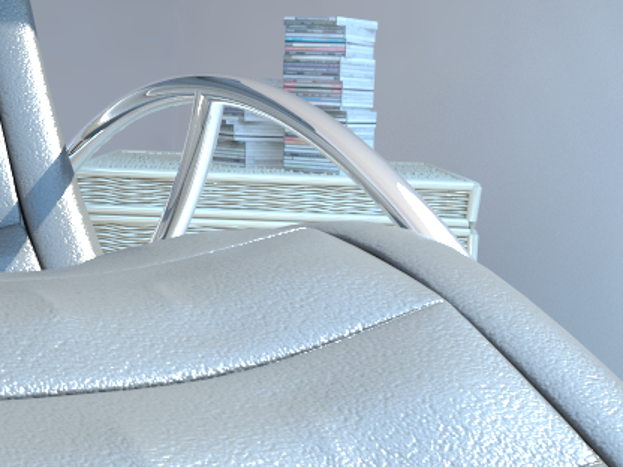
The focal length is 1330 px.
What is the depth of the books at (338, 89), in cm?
258.1
